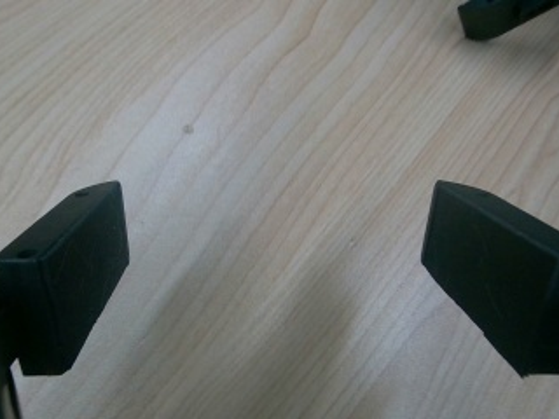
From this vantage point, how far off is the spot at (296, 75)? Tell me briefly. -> In this image, the depth of the spot at (296, 75) is roughly 165 mm.
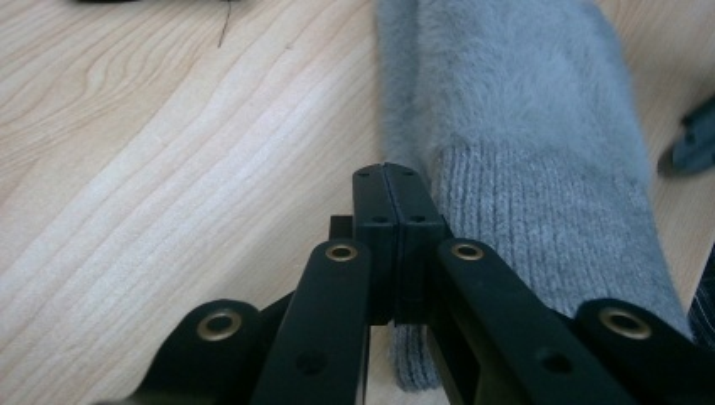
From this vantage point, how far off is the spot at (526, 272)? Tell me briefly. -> In this image, the depth of the spot at (526, 272) is roughly 101 mm.
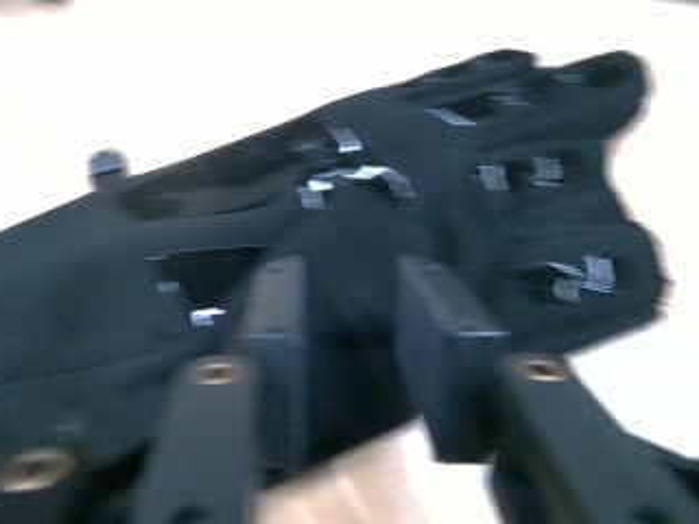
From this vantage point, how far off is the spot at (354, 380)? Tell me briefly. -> In this image, the depth of the spot at (354, 380) is roughly 104 mm.
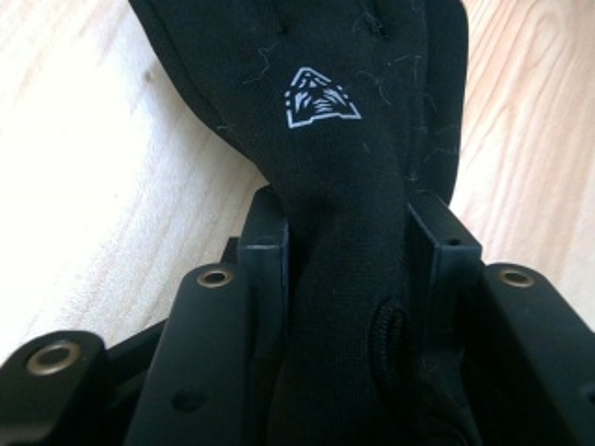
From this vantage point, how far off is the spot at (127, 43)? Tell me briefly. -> In this image, the depth of the spot at (127, 43) is roughly 134 mm.
